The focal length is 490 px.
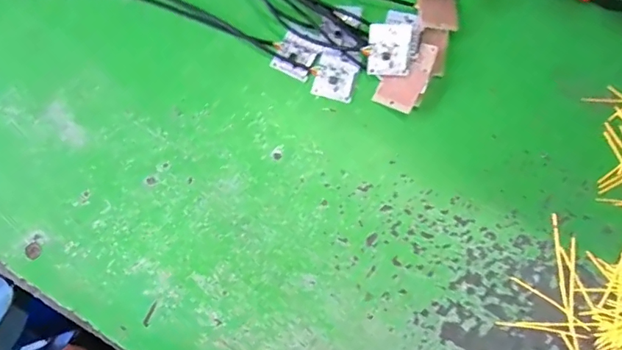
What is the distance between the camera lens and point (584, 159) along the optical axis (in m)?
0.306

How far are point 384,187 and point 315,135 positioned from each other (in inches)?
2.11

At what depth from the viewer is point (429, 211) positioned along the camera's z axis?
0.978ft

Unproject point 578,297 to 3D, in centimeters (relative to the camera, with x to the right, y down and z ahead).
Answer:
(15.9, 7.3, 29.1)

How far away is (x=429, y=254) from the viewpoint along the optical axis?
0.293m

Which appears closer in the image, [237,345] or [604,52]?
[237,345]

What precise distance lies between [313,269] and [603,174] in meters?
0.190

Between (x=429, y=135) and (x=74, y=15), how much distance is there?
0.792ft

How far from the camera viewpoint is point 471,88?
31.4 centimetres

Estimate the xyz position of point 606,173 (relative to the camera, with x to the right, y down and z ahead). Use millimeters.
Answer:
(184, -1, 305)

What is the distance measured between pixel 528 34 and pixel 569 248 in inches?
5.46

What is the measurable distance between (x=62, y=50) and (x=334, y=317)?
239mm

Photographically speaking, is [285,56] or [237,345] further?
[285,56]

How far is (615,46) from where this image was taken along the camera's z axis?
12.35 inches

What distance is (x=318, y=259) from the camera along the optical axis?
29.1 centimetres

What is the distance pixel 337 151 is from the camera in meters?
0.304

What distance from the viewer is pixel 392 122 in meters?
0.308

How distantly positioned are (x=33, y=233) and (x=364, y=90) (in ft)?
0.717

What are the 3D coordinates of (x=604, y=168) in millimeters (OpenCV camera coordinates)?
(183, -4, 305)

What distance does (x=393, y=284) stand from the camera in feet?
0.951
